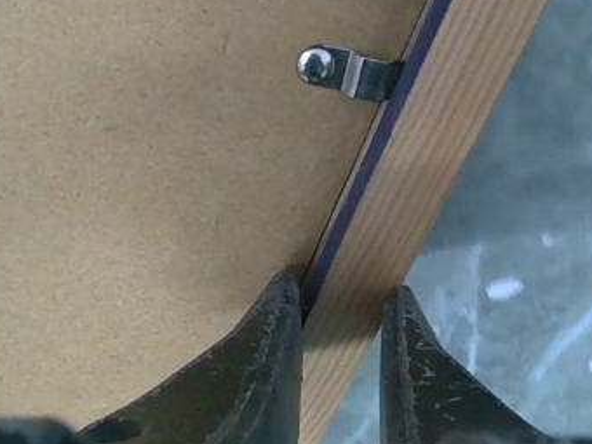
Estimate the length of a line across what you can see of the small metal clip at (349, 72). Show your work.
True size ≈ 1.8 cm
Edge pixels: (297, 60), (396, 84)
Size in pixels = √((396 - 297)² + (84 - 60)²) = 102 px
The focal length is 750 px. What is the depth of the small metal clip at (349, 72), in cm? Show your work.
Depth = focal length × true size / size in pixels = 750 × 1.8 / 102 = 13.2 cm
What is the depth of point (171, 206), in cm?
14.3
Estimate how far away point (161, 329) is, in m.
0.161
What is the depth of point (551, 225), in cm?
16.6
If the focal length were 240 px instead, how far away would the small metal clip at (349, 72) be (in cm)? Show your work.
Depth = focal length × true size / size in pixels = 240 × 1.8 / 102 = 4.2 cm
